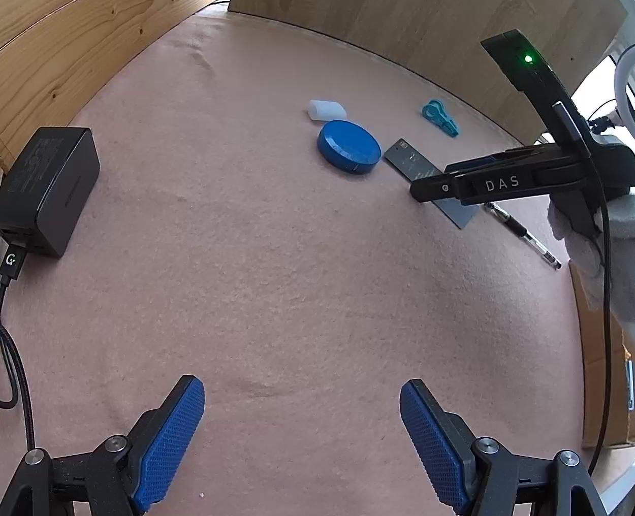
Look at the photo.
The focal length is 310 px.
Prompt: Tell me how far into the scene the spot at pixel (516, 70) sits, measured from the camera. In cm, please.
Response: 13.1 cm.

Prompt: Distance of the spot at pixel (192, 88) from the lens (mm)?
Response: 218 mm.

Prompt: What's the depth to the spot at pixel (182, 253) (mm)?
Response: 156 mm.

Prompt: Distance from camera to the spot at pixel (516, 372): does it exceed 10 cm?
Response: Yes.

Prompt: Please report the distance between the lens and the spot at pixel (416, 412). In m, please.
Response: 0.093 m.

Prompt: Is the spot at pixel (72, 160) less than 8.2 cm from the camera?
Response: No.

